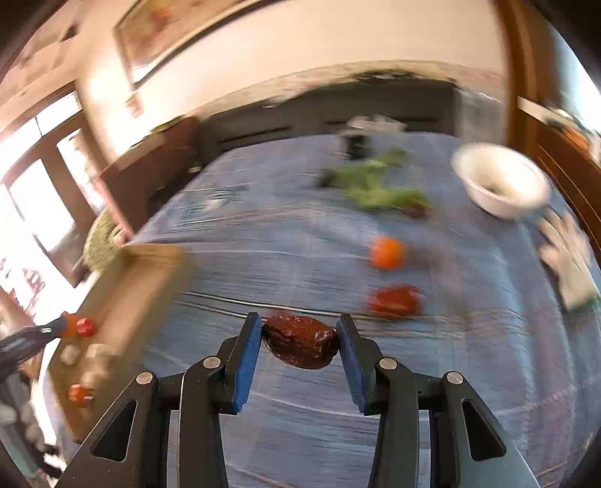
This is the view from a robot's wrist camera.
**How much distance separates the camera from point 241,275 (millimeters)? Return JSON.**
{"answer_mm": 263}

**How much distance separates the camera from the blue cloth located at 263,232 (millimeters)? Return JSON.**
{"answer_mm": 308}

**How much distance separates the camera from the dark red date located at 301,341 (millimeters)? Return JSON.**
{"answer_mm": 102}

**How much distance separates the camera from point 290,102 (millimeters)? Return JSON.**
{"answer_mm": 1102}

